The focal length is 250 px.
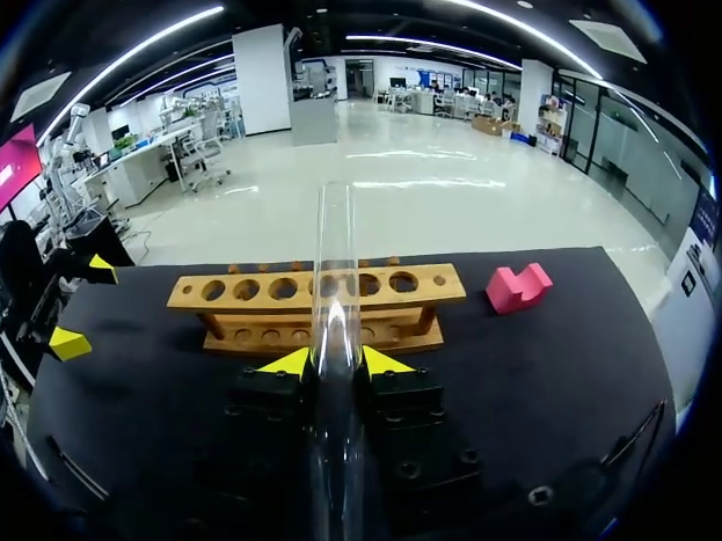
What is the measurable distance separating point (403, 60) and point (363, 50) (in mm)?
1098

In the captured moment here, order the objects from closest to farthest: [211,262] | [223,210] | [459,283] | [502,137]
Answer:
[459,283]
[211,262]
[223,210]
[502,137]

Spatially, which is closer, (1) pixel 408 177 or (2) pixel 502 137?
(1) pixel 408 177

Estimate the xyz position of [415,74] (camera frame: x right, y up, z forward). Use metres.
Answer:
(1.573, 5.165, 4.859)

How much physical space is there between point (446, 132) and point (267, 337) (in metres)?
5.004

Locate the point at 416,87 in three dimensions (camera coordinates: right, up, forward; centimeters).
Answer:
(156.1, 474.6, 497.6)

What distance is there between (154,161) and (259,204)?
2437 mm

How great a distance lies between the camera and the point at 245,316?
22.8 cm

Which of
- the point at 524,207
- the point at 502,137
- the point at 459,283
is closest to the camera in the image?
the point at 459,283

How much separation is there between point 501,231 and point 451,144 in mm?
2400

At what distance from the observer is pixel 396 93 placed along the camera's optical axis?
493.3cm

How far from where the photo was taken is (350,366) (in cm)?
10.3

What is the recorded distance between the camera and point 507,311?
0.826 ft

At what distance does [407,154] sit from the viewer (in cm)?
297.8

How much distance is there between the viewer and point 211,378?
7.43 inches

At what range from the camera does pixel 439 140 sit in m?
3.566

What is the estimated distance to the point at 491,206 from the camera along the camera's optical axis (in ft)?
6.911

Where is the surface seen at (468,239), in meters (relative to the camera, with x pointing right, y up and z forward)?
(0.821, 0.230, 1.726)

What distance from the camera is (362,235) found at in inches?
67.59

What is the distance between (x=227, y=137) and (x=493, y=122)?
19.246 ft

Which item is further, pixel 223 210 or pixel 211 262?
pixel 223 210

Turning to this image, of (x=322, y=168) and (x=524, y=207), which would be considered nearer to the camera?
(x=524, y=207)

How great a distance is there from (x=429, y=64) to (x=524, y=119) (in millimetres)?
2902
